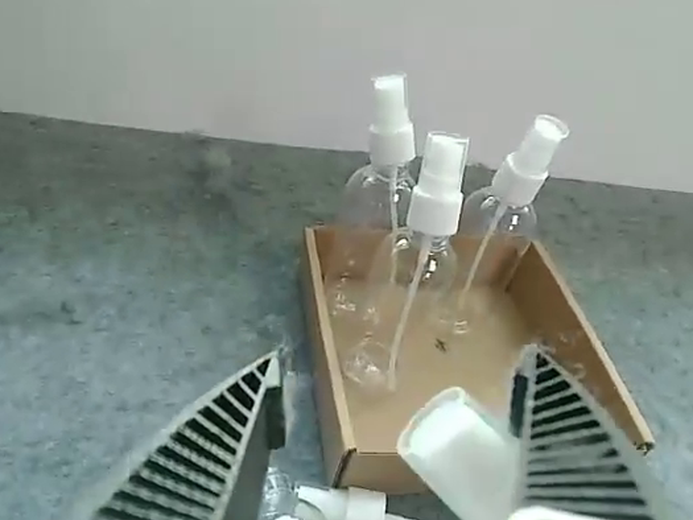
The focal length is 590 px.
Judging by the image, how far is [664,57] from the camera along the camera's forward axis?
1.565ft

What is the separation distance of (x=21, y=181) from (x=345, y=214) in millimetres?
232

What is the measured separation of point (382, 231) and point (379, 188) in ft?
0.091

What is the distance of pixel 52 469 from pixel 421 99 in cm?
36.7

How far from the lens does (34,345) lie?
12.00 inches

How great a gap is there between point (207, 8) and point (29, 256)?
208mm

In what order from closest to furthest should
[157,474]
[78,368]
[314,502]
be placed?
1. [157,474]
2. [314,502]
3. [78,368]

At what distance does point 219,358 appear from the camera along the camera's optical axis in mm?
323

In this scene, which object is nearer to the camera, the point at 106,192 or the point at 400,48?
the point at 106,192

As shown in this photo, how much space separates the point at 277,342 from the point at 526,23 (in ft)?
0.976

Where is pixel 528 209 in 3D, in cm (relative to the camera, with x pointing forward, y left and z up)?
(31.7, -9.5, 2.6)

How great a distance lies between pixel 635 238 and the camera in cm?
49.4

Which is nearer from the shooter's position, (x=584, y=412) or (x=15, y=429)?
(x=584, y=412)

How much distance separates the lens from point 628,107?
50.5 cm

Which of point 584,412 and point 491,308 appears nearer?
point 584,412

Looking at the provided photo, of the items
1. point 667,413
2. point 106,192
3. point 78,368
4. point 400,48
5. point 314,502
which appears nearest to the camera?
point 314,502

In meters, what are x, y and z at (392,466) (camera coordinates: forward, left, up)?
(0.260, -0.020, -0.091)

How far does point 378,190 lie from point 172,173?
0.194 m

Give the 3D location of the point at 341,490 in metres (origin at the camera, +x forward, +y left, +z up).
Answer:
(0.265, 0.002, -0.104)

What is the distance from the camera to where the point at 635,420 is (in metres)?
0.294

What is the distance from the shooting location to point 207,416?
0.359 ft

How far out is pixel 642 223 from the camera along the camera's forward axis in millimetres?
514

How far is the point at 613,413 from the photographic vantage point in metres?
0.309
